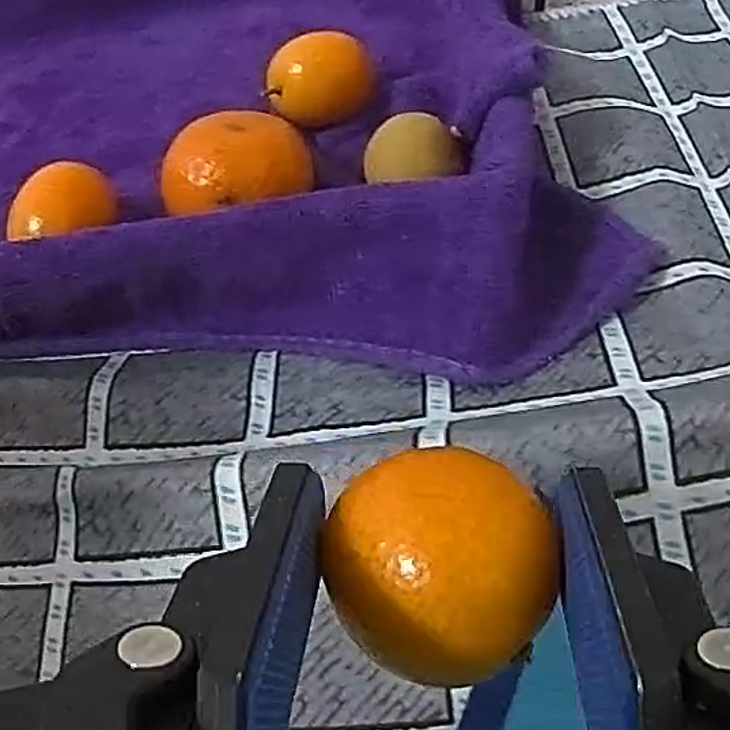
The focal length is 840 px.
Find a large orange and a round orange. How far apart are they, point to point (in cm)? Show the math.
Large orange: at (441, 552), depth ≈ 10.3 cm
Round orange: at (222, 159), depth ≈ 21.5 cm
Gap in the image plane ≈ 8.8 cm
Depth gap = 21.5 - 10.3 = 11.2 cm
Distance = sqrt(gap in the image plane^2 + depth gap^2) = sqrt(8.8^2 + 11.2^2) = 14.2 cm
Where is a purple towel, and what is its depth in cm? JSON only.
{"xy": [472, 276], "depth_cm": 18.9}
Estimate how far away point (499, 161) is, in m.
0.200
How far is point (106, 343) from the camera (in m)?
0.209
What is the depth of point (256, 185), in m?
0.215
